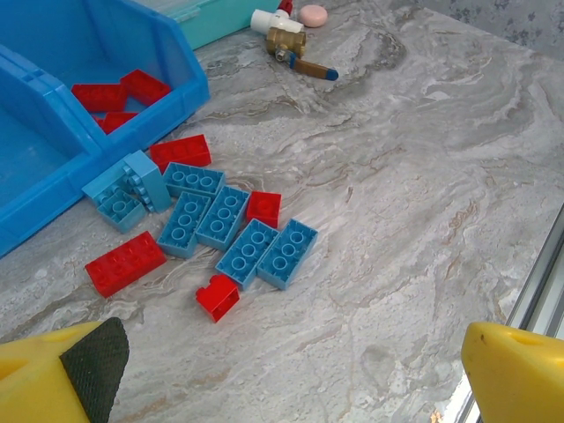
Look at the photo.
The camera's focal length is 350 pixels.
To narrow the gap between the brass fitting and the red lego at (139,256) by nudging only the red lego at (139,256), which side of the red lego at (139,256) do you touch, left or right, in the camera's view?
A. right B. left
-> B.
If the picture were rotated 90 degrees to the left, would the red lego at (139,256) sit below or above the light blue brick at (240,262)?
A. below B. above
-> A.
